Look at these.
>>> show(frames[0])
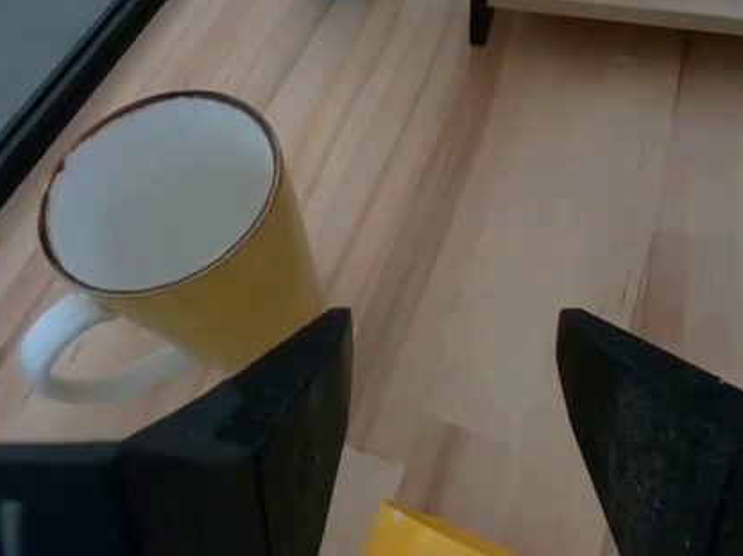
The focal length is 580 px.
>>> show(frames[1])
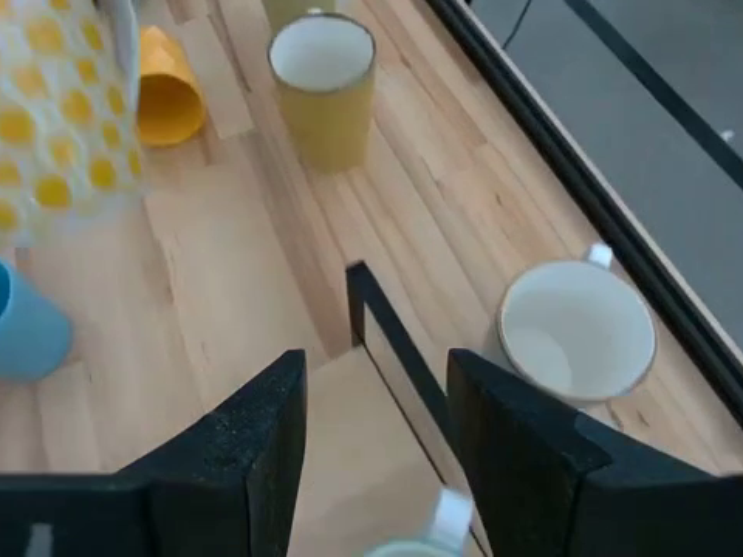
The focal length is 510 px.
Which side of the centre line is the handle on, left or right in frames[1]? Right
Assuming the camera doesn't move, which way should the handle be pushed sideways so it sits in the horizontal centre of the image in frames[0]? Right
